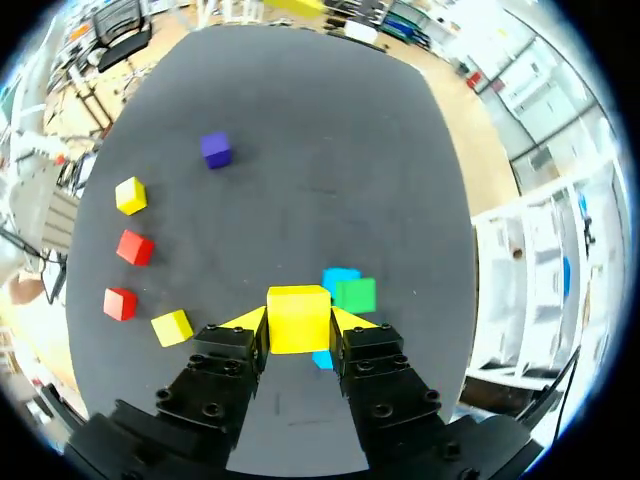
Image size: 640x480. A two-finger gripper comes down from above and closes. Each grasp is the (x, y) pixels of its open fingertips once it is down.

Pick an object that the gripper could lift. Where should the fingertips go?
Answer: [[197, 160], [237, 148]]

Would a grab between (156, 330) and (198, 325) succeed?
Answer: Yes

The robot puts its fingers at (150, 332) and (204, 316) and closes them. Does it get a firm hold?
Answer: Yes

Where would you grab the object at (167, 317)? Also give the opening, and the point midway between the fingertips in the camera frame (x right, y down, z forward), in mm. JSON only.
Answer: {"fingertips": [[156, 336], [197, 313]], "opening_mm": 65, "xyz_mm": [-141, 100, 180]}

